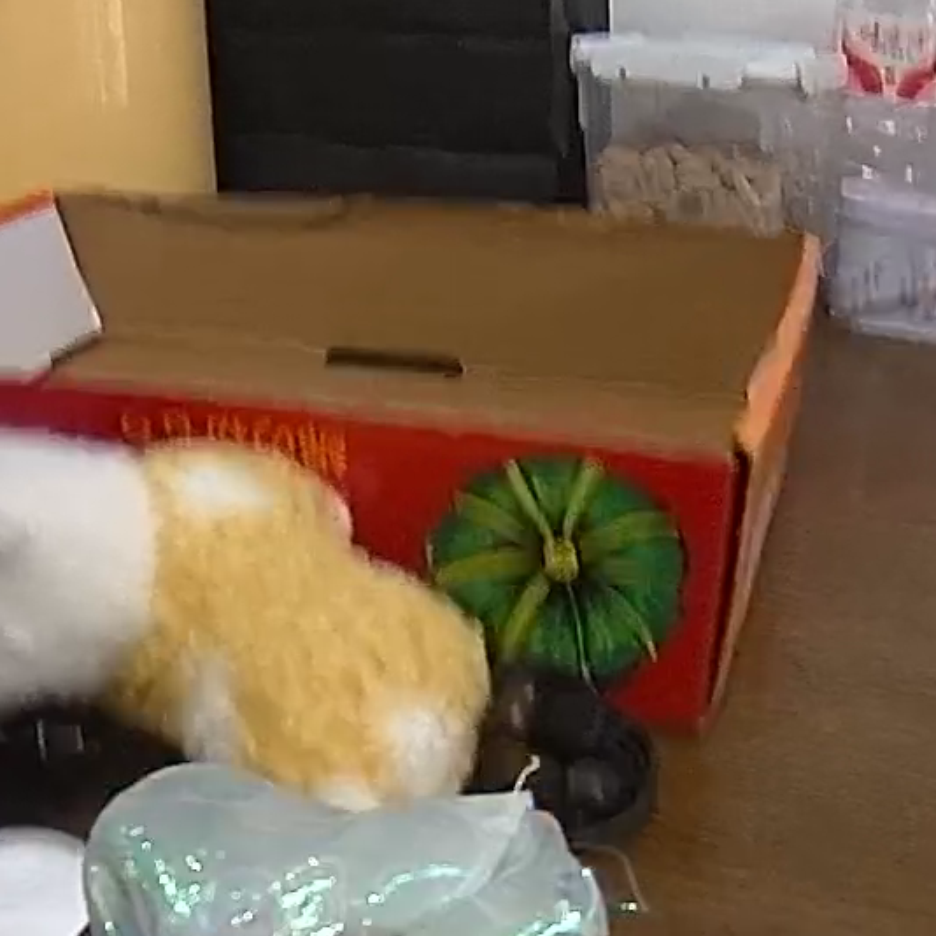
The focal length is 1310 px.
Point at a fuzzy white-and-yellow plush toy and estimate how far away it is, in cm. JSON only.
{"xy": [188, 586], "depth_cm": 24.4}
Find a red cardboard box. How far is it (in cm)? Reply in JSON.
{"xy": [402, 325], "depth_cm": 51.3}
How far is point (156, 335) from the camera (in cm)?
56.0
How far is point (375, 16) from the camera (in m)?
0.628
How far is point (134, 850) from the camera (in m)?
0.132
